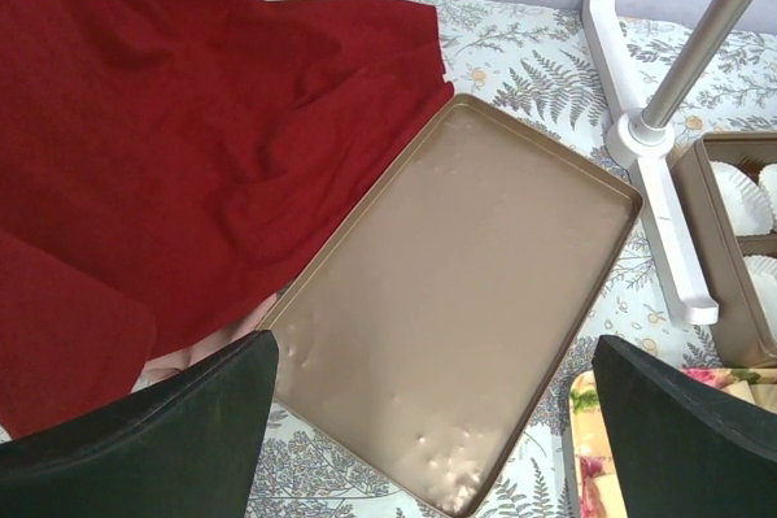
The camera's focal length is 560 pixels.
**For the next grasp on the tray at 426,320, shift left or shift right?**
left

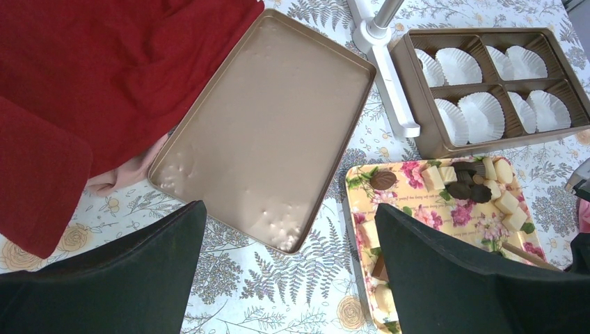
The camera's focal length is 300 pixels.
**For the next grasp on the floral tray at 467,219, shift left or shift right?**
right

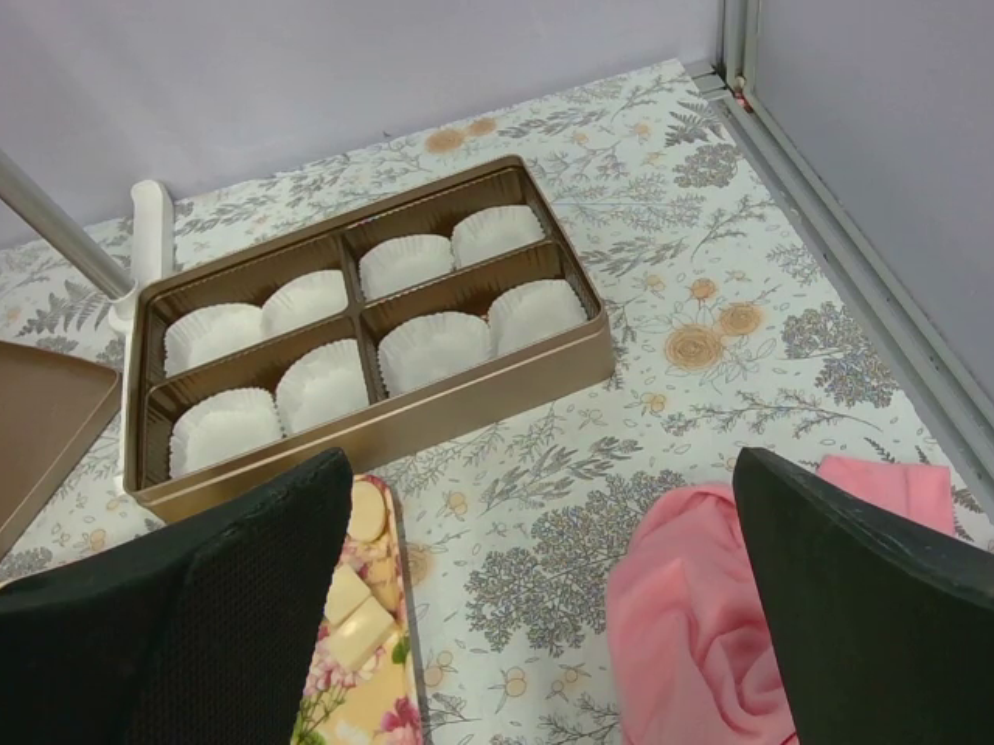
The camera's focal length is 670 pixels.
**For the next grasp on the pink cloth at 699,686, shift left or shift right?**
right

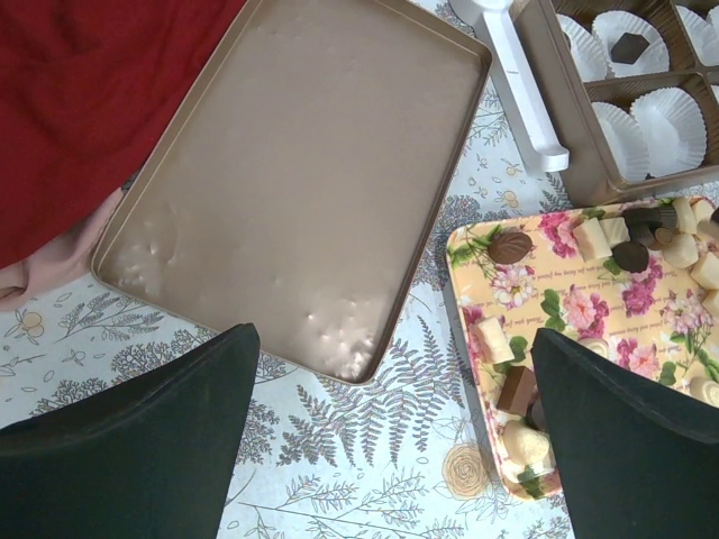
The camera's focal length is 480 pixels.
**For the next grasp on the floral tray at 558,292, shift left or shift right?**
right

